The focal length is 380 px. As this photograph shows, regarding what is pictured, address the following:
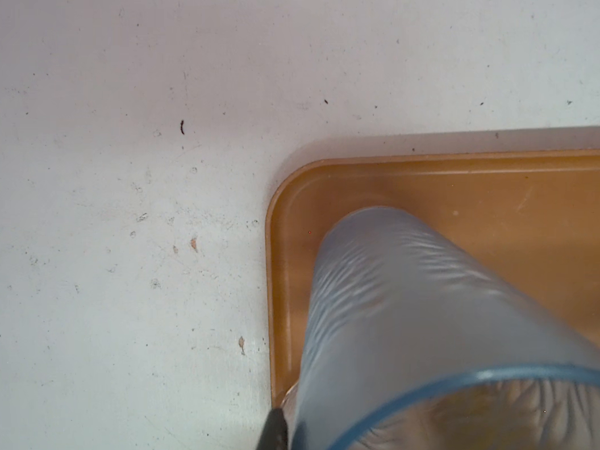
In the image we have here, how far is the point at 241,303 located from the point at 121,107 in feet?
0.417

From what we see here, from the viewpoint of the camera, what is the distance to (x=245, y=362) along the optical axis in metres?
0.233

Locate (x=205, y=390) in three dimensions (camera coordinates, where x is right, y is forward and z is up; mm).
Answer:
(-59, 239, -96)

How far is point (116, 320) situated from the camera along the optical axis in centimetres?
24.0

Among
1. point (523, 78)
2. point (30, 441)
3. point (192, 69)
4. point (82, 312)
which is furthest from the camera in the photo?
point (30, 441)

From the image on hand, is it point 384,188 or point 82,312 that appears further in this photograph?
point 82,312

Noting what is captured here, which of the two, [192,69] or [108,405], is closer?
[192,69]

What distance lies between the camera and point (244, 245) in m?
0.221

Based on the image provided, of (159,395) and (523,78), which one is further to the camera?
(159,395)

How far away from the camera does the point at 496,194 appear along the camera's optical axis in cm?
19.5

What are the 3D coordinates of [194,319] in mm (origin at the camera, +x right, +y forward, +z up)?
(-64, 233, -53)

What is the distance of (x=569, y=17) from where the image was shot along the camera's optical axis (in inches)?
7.16

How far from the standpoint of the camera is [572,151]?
17.9 cm

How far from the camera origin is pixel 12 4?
0.715 feet

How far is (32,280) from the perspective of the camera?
0.244 meters

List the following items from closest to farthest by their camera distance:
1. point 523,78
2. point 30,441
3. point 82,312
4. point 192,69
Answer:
point 523,78 < point 192,69 < point 82,312 < point 30,441

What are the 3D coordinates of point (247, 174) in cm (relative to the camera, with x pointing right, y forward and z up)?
(-3.0, 21.4, 2.7)

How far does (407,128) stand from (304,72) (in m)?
0.061

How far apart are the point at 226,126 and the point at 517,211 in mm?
159

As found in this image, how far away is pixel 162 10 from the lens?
20.7 centimetres

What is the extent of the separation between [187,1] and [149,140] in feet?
0.242

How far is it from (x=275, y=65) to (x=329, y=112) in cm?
3.7

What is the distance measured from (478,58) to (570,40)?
42 millimetres
